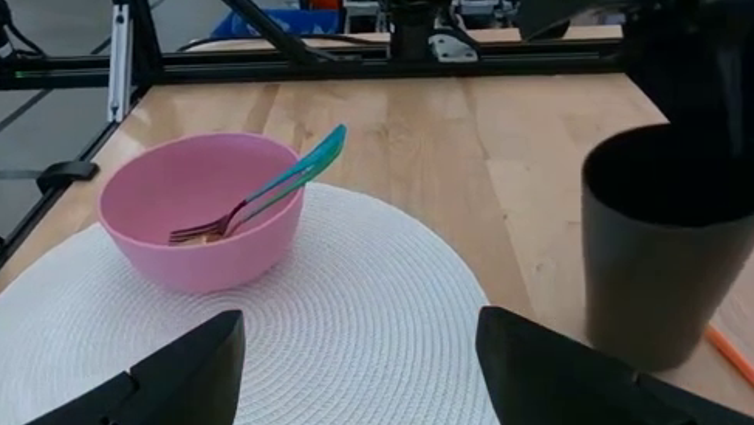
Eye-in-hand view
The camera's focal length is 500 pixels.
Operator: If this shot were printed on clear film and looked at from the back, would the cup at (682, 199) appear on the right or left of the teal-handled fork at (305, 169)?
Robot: Left
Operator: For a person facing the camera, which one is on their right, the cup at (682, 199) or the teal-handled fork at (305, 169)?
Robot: The teal-handled fork
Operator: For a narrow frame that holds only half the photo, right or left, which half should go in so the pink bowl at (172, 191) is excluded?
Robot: Right
